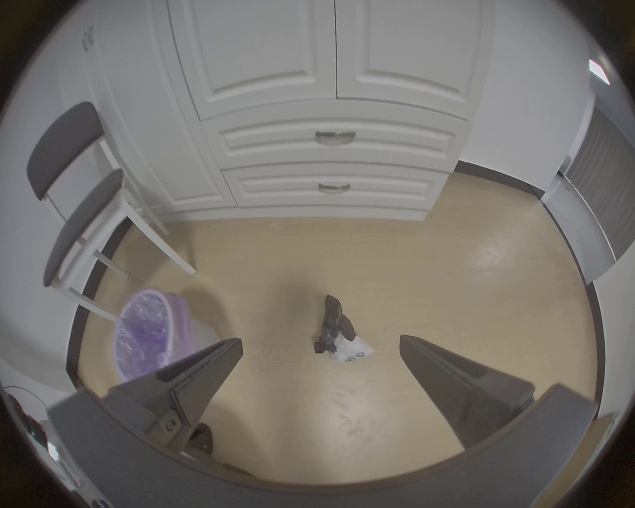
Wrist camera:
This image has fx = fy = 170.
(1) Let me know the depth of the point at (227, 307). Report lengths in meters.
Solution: It's 0.522 m away.
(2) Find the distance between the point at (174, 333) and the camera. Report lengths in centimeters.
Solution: 25.2 cm, roughly.
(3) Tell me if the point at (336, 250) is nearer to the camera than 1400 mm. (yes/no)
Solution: Yes
